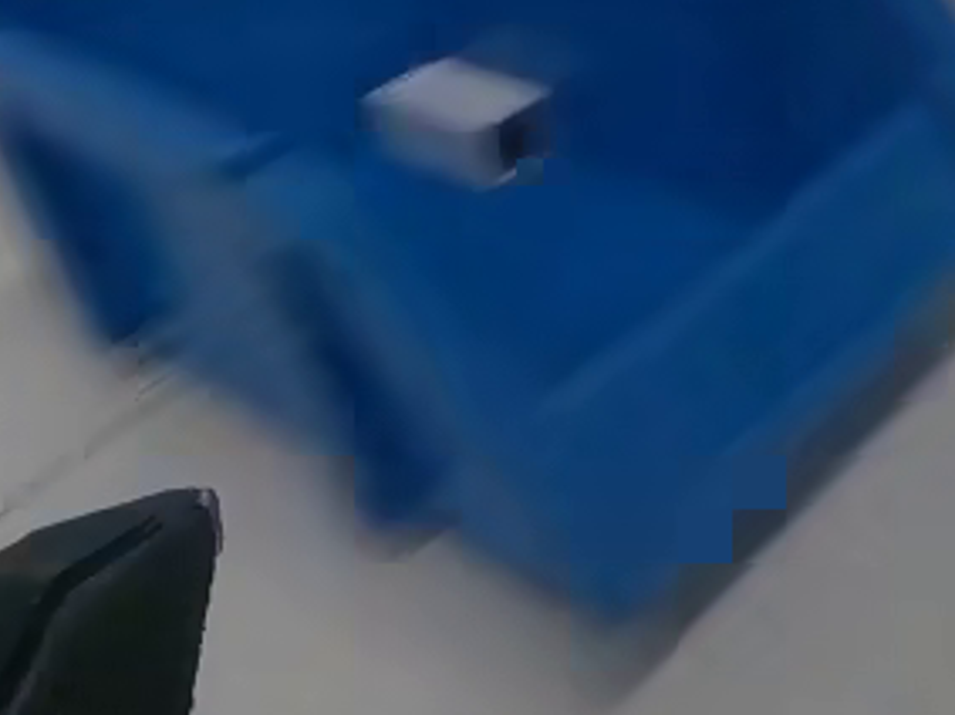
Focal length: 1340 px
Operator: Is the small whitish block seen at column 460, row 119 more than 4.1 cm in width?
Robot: no
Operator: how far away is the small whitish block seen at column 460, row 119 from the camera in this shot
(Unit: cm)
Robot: Close to 30 cm.
